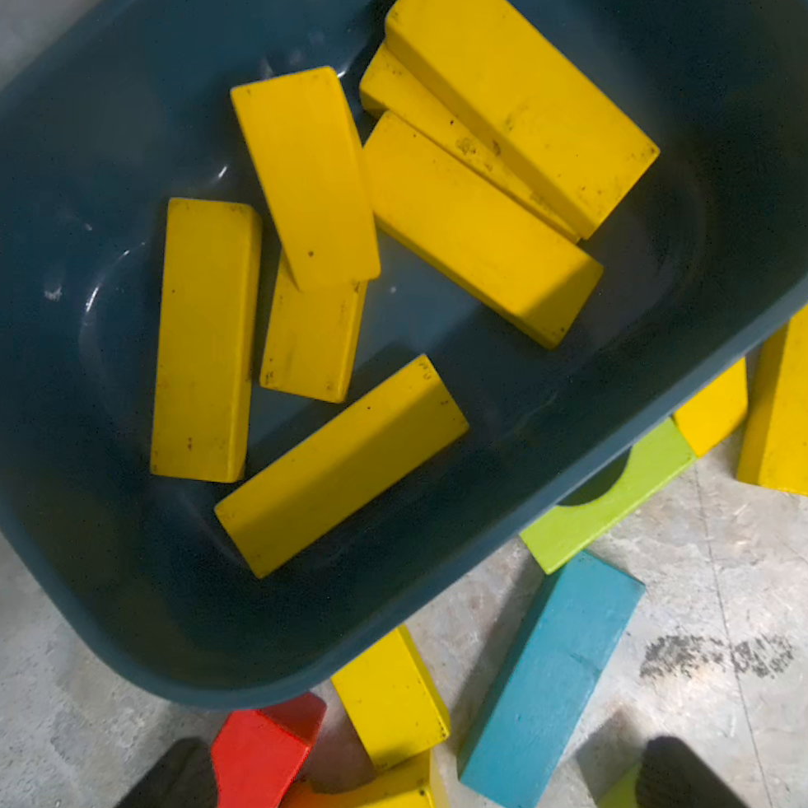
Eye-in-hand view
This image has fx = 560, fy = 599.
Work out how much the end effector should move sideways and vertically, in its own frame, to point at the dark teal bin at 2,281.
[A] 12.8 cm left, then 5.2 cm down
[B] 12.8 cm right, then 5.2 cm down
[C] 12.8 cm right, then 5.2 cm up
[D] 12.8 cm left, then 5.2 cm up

D

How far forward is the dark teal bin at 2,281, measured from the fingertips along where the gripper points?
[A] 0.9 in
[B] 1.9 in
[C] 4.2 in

C

